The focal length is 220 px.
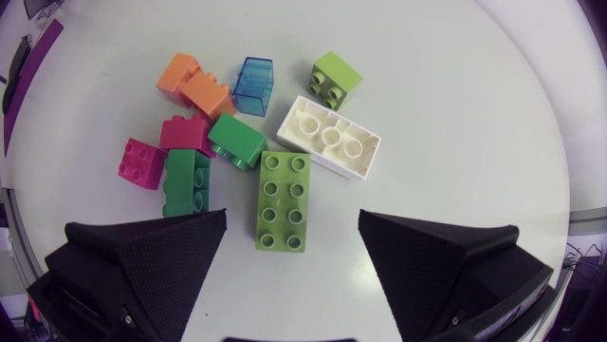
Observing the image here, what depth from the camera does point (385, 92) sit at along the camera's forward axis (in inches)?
6.71

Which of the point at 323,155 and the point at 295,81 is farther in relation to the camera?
the point at 295,81

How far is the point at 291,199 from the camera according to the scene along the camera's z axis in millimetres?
129

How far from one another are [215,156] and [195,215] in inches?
2.85

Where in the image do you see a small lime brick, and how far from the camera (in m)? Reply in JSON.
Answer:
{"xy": [336, 77], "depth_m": 0.135}

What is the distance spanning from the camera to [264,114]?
15.5cm

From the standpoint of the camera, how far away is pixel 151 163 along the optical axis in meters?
0.13

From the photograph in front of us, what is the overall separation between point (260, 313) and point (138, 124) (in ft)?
0.61

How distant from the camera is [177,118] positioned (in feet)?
0.42

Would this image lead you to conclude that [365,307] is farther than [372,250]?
Yes

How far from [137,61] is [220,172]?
0.16 metres

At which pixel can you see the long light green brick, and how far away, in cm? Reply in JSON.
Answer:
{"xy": [283, 200], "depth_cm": 12.9}

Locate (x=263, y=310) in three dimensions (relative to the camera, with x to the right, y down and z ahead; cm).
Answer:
(-2.4, 11.3, 13.3)

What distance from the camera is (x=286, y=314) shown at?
0.437 ft

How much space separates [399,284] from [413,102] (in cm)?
15.9

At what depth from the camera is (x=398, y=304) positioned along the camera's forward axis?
66mm

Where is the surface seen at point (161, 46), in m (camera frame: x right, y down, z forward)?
(-0.137, -0.116, 0.167)

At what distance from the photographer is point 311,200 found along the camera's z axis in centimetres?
15.0

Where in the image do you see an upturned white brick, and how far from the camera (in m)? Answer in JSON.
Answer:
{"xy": [330, 136], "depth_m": 0.142}
